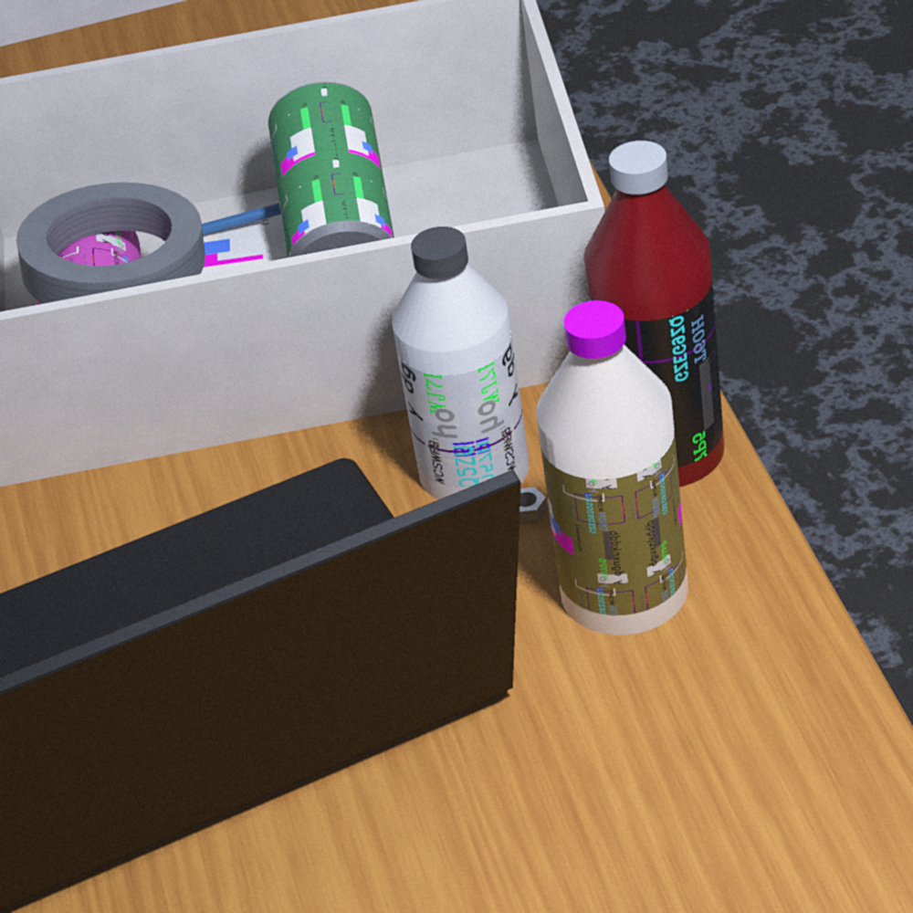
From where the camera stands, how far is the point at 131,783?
124.3 centimetres

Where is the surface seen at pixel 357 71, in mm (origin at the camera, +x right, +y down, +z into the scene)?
(-65, -251, 1685)

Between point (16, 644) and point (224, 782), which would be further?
point (16, 644)

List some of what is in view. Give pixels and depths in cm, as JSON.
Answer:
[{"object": "nut", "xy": [535, 508], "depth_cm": 145.0}, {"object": "bottle", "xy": [662, 298], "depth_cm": 137.5}]

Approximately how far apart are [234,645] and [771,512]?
38.0 centimetres

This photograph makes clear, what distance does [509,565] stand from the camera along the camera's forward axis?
1.245 meters

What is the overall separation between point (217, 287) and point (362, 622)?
0.315 m

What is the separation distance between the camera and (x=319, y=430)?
5.056 ft

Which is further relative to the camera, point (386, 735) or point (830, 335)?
point (830, 335)

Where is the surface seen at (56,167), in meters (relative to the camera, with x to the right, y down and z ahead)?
(-0.264, -0.190, 1.698)

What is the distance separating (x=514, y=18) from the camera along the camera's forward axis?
1.676 m

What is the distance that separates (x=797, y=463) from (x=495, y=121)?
837mm

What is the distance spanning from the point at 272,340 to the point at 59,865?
36.2 centimetres

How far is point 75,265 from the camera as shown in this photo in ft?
5.023

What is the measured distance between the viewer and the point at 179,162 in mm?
1709

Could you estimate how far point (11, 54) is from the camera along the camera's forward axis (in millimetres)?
1913

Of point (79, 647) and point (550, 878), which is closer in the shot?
point (79, 647)

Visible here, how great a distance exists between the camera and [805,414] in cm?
252.4
